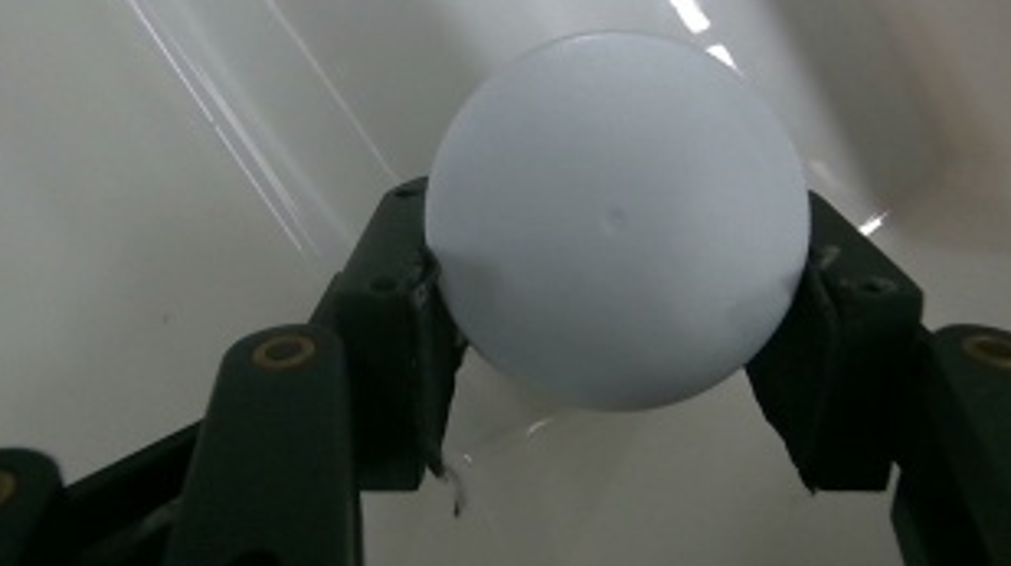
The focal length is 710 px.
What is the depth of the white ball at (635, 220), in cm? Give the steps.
Real size ≈ 4.4 cm
Edge pixels: (426, 220), (806, 220)
Size in the image = 806 − 426 = 380 px
Distance = focal length × real size ÷ size in the image = 710 × 4.4 ÷ 380 = 8.2 cm
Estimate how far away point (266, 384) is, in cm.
6.6
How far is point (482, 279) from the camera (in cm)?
8.3
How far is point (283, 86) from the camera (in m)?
0.18
